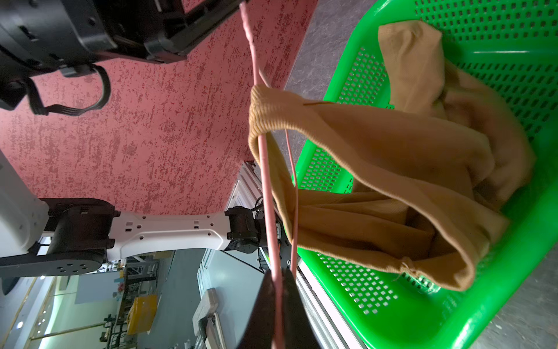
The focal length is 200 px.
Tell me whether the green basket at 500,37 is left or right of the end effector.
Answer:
right
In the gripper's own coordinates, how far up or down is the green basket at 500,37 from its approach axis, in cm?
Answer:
up: 11.6 cm
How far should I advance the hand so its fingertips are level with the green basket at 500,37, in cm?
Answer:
20.2 cm
